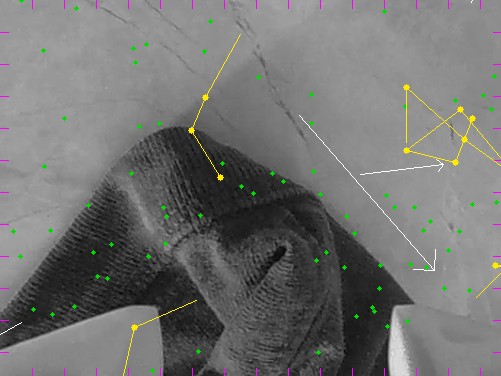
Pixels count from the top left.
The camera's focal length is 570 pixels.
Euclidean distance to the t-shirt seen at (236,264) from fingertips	25 millimeters
